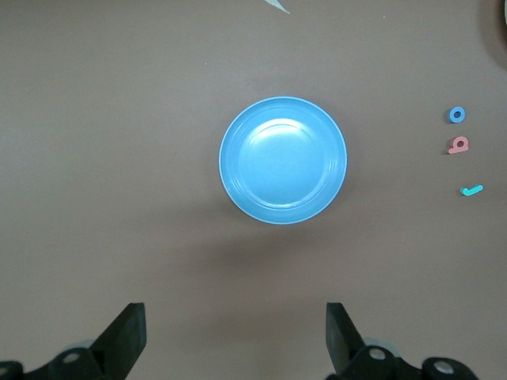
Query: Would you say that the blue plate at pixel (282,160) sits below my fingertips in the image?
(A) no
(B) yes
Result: A
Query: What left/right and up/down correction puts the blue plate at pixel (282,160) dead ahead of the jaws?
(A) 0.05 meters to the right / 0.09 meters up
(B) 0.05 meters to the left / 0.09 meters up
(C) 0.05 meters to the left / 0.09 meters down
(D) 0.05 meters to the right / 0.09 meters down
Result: A
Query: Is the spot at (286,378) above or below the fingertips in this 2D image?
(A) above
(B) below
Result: B
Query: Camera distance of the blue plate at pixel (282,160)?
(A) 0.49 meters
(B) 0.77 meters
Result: A
